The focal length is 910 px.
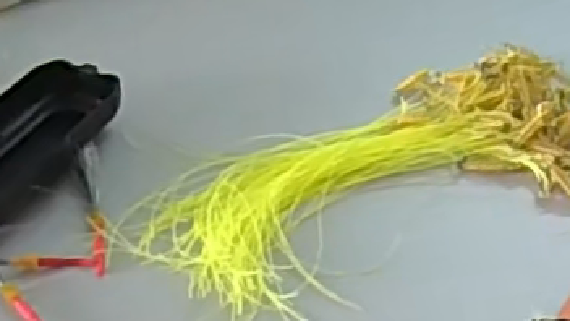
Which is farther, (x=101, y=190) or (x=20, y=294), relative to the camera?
(x=101, y=190)

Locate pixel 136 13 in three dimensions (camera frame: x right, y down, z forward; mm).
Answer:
(-98, -97, 610)

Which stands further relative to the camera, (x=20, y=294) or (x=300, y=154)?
(x=300, y=154)

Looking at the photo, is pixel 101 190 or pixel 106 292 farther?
pixel 101 190

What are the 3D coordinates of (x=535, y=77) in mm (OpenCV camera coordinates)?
(134, -44, 478)

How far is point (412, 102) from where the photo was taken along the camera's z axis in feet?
1.591

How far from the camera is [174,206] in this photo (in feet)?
1.426

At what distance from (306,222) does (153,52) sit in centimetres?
24.6

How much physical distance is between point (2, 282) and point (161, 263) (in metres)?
0.066

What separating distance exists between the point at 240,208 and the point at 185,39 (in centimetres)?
24.9

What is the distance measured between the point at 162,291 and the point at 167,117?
260 millimetres

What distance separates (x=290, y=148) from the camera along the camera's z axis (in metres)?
0.454

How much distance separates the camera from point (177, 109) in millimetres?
650

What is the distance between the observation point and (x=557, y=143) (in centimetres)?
44.3

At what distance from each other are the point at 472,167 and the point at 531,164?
2.9 centimetres

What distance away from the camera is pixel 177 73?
64.3 cm

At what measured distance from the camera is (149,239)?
42.1 centimetres

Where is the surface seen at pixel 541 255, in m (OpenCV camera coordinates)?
(0.116, 0.043, 0.408)

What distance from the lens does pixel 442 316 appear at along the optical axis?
38.6 centimetres

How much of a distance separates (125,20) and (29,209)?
0.208 m

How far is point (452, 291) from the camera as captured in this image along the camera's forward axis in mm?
397
